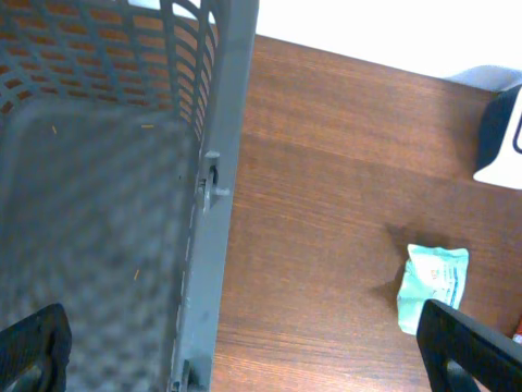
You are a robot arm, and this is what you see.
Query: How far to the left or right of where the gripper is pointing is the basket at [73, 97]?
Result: Left 0.215 metres.
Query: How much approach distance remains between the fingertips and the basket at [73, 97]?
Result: Around 0.373 metres.
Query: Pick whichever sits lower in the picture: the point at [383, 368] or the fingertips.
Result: The point at [383, 368].
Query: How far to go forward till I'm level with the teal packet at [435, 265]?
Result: Around 0.286 metres.
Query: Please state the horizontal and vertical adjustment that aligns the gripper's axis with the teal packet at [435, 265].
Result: Right 0.235 metres; down 0.197 metres.
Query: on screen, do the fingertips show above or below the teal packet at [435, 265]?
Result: Below.
